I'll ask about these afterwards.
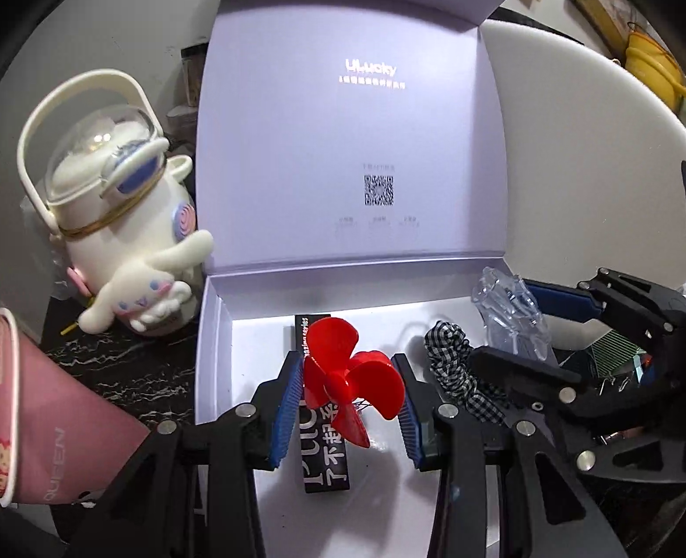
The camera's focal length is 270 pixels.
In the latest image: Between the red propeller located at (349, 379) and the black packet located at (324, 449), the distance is three inches.
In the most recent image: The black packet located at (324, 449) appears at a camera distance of five inches.
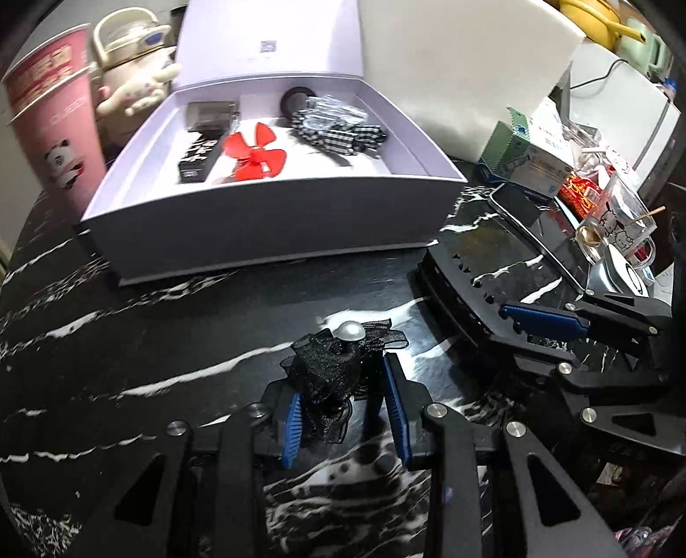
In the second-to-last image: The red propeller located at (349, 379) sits four inches from the camera.
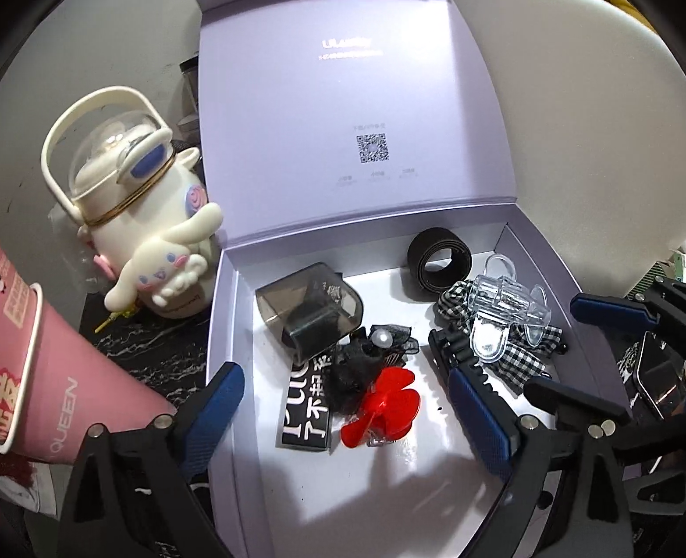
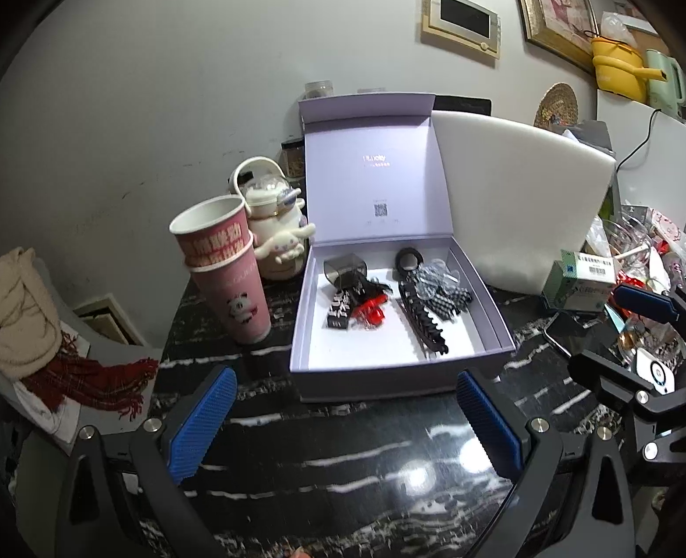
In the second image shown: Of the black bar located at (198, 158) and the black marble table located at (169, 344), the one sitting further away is the black bar.
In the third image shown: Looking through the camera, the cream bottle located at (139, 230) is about five inches away.
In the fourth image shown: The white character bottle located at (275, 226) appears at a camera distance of fifteen inches.
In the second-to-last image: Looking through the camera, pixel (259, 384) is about six inches away.
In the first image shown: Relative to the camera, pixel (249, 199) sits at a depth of six inches.
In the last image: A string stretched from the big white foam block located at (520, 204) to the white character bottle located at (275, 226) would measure fourteen inches.
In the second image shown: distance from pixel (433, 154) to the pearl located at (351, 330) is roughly six inches
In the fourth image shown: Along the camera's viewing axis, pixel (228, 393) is four inches out.
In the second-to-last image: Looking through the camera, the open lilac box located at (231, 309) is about six inches away.
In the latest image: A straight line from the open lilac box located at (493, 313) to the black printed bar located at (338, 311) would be seven inches long.
